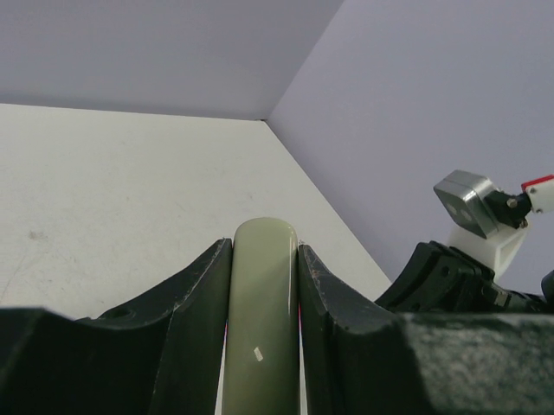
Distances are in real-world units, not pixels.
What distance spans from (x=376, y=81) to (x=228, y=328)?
2.552ft

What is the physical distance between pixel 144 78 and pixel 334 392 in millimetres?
708

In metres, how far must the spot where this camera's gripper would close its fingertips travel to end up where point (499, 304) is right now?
0.170

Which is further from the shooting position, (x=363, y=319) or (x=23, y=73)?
(x=23, y=73)

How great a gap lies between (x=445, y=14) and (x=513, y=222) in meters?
0.626

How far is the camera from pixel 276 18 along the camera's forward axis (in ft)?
2.357

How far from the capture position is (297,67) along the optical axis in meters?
0.889

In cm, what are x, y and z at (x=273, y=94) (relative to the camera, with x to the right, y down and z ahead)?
(-0.6, -31.7, 92.3)

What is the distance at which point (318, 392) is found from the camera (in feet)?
0.251

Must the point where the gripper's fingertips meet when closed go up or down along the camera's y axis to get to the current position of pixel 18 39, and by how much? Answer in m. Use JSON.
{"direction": "up", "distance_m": 0.264}

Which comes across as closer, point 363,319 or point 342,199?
point 363,319

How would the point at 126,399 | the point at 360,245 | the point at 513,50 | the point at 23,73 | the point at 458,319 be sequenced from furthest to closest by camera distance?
the point at 360,245
the point at 513,50
the point at 23,73
the point at 126,399
the point at 458,319

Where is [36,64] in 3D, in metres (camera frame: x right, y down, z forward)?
(-0.371, -0.229, 0.524)

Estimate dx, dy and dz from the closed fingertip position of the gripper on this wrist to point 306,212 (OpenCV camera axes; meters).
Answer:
(0.078, -0.015, 0.634)

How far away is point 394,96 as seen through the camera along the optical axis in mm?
758

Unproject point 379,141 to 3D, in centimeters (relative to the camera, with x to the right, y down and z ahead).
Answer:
(24.4, -16.4, 79.4)

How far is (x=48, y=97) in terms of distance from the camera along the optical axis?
0.575 m

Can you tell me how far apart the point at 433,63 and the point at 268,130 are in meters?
0.435

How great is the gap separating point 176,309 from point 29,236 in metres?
0.445

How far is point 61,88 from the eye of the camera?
576 mm

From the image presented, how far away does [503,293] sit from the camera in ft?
0.704

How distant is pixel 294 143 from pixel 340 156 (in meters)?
0.150

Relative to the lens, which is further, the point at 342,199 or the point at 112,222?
the point at 342,199

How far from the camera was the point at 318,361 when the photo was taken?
0.243 ft

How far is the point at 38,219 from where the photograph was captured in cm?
44.0

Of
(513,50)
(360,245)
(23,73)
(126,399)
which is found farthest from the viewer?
(360,245)

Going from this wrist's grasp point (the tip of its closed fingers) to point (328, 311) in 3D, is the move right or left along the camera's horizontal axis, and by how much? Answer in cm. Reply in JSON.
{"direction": "right", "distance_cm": 1.7}
